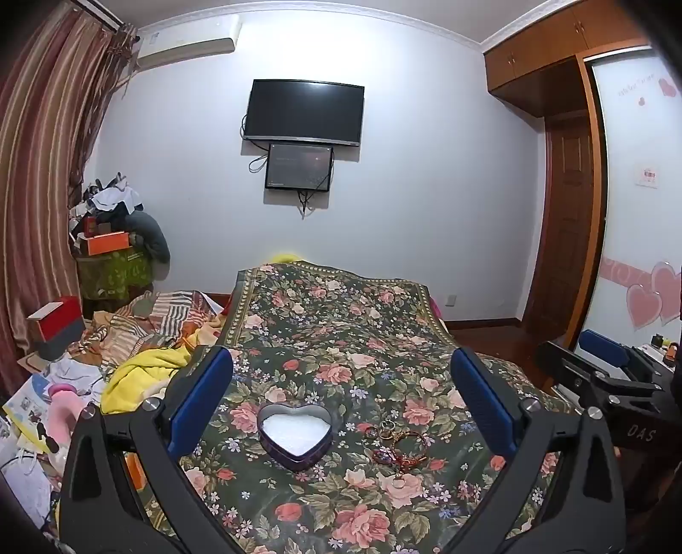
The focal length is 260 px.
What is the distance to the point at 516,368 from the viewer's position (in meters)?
0.468

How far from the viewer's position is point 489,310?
2.055 metres

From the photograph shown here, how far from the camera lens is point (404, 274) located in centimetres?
183.7

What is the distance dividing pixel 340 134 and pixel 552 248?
74.74 inches

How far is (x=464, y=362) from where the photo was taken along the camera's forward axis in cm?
9.8

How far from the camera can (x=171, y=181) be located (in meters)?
1.420

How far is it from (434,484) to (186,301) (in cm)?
114.2

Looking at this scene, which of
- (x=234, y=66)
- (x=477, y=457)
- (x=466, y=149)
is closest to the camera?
(x=477, y=457)

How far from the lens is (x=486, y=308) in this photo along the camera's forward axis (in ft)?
6.694

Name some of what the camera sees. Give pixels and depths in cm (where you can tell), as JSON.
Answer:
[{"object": "floral bedcover", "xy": [341, 324]}, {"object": "single gold ring", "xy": [398, 483]}, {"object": "yellow garment", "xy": [140, 375], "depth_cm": 38.8}, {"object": "heart-shaped tin", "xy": [294, 462], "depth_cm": 24.4}, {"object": "wooden wardrobe", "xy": [566, 212]}]

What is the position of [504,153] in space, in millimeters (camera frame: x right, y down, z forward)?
(1329, -999, 1681)

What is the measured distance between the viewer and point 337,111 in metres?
1.419

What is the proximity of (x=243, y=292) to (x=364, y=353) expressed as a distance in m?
0.470

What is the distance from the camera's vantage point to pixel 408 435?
324mm

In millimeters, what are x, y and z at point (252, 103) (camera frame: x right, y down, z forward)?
(-568, -1080, 1327)

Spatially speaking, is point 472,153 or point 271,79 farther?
point 472,153

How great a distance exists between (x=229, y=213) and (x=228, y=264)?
34.2 cm

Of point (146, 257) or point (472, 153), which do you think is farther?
point (472, 153)
